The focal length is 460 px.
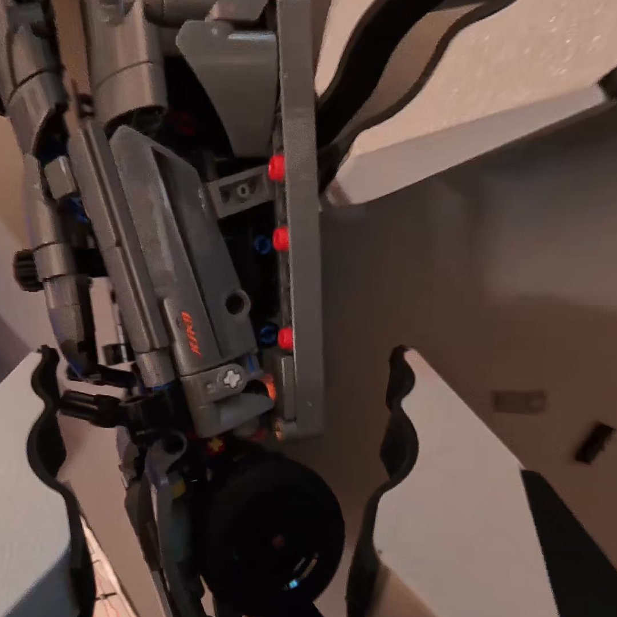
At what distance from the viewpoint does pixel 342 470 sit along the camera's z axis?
21.1cm

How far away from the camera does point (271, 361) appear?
0.401ft

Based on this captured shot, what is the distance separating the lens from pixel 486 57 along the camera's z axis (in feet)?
0.314

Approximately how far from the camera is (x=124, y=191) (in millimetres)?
101

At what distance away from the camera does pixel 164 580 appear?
4.19 inches

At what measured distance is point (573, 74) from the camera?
89 millimetres

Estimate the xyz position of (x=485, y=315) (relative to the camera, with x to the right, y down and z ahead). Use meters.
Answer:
(0.065, 0.006, 0.196)

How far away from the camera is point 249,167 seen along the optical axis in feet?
0.405

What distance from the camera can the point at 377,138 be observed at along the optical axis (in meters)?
0.110

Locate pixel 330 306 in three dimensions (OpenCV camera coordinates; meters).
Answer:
(0.007, 0.002, 0.211)

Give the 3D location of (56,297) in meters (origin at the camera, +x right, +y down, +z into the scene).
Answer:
(-0.067, -0.003, 0.114)

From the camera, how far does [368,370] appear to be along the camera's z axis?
0.682 feet
